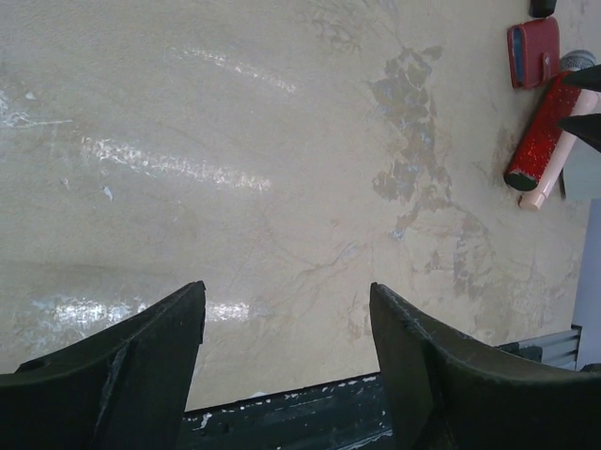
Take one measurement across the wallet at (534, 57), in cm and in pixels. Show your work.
True size ≈ 7.7 cm
Opposite edges: (531, 21), (538, 85)
Size in the image = √((538 − 531)² + (85 − 21)²) = 64 px
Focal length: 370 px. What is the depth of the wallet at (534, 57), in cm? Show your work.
Depth = focal length × true size / size in the image = 370 × 7.7 / 64 = 44.5 cm
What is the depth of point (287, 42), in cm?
26.7
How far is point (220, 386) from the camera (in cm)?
26.3
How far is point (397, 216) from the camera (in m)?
0.360
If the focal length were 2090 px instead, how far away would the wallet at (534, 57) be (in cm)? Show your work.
Depth = focal length × true size / size in the image = 2090 × 7.7 / 64 = 251.5 cm
